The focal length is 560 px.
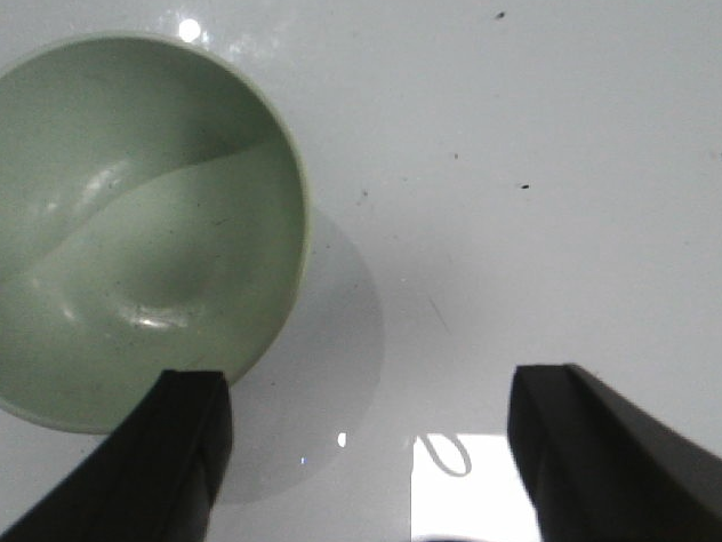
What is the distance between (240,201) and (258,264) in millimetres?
29

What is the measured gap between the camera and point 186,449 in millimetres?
87

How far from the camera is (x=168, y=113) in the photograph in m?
0.230

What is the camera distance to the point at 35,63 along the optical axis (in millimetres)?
203

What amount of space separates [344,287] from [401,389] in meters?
0.049

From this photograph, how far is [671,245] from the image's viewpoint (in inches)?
9.59

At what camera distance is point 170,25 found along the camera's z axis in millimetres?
256

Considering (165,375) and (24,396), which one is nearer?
(165,375)

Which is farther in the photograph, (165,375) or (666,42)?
(666,42)

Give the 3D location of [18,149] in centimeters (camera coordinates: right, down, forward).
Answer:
(-13.6, -4.8, 22.4)

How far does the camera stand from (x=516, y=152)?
0.815 ft

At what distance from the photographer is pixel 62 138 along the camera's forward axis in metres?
0.232

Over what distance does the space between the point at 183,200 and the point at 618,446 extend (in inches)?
8.20

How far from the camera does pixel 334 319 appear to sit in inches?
9.56

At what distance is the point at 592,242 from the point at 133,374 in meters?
0.198

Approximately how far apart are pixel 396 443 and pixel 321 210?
0.341 ft

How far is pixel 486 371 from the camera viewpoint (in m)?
0.240

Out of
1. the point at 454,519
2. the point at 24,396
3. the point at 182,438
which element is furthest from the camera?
the point at 454,519

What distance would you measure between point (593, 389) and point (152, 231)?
0.202m

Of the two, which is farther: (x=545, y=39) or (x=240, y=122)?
(x=545, y=39)

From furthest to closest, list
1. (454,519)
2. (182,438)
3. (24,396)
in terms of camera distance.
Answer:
(454,519)
(24,396)
(182,438)

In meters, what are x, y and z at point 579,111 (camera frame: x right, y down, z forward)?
(0.097, -0.071, 0.250)

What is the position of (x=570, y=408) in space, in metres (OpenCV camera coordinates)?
(0.035, 0.023, 0.095)
